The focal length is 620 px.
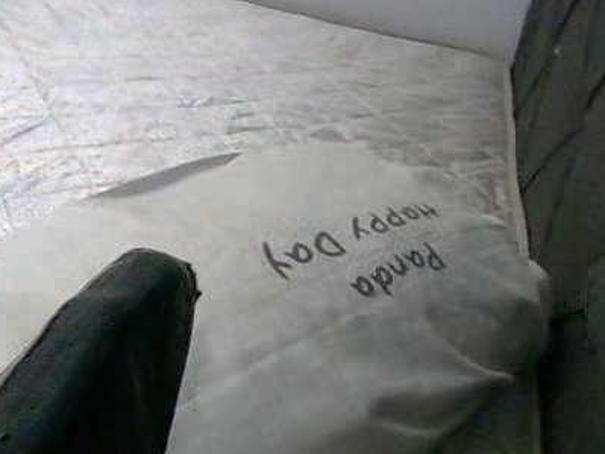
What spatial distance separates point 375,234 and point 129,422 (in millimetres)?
368

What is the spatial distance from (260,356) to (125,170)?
486mm

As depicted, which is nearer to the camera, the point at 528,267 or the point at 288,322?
the point at 288,322

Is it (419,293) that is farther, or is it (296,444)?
(419,293)

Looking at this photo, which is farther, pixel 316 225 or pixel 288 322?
pixel 316 225

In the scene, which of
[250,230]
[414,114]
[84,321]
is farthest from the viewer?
[414,114]

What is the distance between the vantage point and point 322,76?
1.075m

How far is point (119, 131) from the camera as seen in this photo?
0.841 m

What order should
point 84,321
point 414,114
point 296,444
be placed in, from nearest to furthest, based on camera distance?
point 84,321 < point 296,444 < point 414,114

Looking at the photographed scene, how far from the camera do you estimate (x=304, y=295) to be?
37.8 cm

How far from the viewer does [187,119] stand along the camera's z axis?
35.23 inches

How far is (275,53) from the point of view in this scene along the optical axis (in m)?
1.130

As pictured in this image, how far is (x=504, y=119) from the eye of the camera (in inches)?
40.30

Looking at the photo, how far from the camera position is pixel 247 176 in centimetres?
48.8

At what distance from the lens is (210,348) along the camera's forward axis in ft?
1.099

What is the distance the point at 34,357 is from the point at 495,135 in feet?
3.193

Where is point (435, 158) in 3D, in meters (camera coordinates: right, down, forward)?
(0.195, -0.099, 0.889)

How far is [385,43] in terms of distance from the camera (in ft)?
4.096

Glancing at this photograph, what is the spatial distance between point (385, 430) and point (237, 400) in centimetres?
9.3

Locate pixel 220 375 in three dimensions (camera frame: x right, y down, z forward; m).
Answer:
(-0.043, 0.078, 0.327)

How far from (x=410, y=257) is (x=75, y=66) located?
0.749 m

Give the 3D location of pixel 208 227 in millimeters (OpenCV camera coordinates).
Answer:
(-61, 0, 409)

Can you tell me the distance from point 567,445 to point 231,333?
269 millimetres
